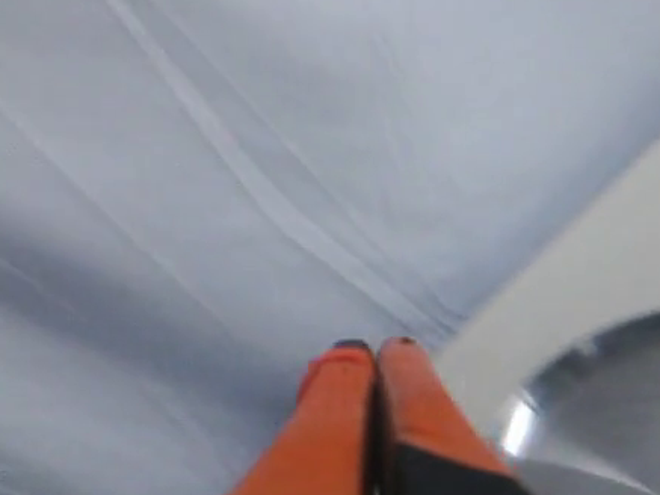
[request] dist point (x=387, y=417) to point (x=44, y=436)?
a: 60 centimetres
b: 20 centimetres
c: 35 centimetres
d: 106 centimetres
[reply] a
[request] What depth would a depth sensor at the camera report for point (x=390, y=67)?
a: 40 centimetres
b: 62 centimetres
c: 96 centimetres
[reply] b
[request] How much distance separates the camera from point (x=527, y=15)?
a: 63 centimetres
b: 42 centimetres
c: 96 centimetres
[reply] a
